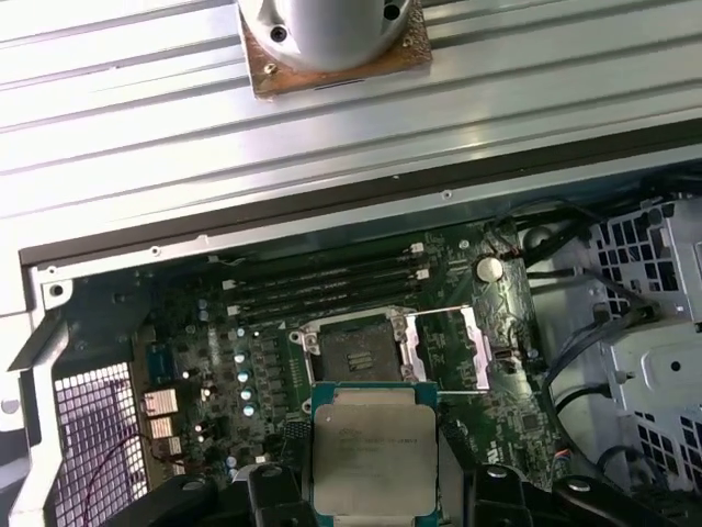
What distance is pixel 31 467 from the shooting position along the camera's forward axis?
8.16 inches

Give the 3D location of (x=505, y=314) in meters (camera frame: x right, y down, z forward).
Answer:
(0.124, 0.037, 0.344)

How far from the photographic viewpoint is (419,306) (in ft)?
1.13

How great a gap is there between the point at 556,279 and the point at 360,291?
0.16m

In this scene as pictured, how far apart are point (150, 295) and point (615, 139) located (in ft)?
0.97

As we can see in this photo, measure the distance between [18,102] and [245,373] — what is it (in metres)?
0.32

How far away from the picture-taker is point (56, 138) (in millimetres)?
382

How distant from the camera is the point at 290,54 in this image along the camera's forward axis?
0.36 meters

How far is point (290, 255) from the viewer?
351 mm

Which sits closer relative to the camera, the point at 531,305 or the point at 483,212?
the point at 483,212

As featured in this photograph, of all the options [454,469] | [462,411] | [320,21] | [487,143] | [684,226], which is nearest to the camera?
[454,469]

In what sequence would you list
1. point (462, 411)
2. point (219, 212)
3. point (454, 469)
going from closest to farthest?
point (454, 469) → point (219, 212) → point (462, 411)

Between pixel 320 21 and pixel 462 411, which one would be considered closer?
pixel 320 21

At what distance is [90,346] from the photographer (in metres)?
0.25

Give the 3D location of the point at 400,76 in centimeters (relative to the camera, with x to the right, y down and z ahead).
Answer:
(4.6, -16.8, 38.1)

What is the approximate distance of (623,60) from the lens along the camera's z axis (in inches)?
14.81

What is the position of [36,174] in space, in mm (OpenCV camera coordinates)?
(-276, -83, 381)

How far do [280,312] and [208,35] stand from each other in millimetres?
256

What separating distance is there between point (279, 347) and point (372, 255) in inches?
4.07

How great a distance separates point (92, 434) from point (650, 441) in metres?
0.39

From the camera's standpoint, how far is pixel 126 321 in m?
0.28

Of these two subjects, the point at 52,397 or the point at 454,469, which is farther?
the point at 52,397

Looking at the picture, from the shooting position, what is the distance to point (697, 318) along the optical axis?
26.2 centimetres
